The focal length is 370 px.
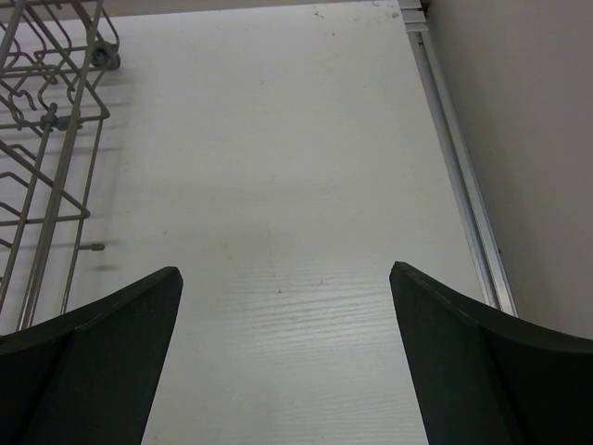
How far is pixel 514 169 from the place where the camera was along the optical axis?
14.28 inches

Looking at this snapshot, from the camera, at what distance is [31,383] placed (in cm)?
6.6

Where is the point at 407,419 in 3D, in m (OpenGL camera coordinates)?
(0.084, -0.149, -0.279)

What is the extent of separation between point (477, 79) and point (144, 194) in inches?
15.21

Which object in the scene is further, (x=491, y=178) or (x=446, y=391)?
(x=491, y=178)

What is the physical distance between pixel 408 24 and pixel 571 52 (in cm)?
24.6

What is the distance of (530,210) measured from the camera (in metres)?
0.344

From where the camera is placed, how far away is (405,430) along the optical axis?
0.276 metres

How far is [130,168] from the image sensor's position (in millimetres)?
379

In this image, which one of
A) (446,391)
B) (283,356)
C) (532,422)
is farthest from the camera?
(283,356)

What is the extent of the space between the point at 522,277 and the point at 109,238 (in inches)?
15.65

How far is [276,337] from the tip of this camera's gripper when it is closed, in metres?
0.174

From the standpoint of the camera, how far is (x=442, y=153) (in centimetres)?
39.4

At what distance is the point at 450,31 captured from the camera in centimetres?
46.0

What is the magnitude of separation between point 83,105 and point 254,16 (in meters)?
0.241

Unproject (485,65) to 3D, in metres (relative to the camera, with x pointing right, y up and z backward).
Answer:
(0.206, 0.176, -0.399)

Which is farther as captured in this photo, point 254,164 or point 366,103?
point 366,103

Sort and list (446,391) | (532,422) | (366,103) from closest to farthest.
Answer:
(532,422), (446,391), (366,103)

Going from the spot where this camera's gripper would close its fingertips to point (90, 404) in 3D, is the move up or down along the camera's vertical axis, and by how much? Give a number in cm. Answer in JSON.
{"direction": "down", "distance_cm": 2.3}

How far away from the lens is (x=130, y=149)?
389 millimetres

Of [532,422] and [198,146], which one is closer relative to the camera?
[532,422]

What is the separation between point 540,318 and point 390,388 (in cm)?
16.0

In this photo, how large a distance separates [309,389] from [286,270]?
3.98 inches

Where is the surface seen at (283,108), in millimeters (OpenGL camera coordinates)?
(-16, 130, -410)

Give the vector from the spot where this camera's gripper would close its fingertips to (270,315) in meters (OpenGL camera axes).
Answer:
(-0.019, -0.058, -0.164)

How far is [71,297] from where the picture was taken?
32.2 cm

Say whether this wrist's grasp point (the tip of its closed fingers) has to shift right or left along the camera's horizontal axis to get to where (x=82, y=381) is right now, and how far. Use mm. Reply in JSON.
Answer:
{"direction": "left", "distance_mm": 43}
